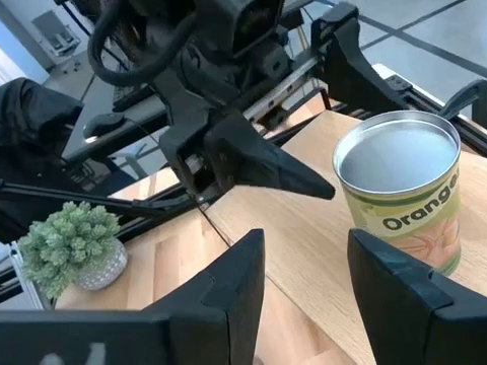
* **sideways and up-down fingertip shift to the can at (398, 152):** right 2 in and up 0 in
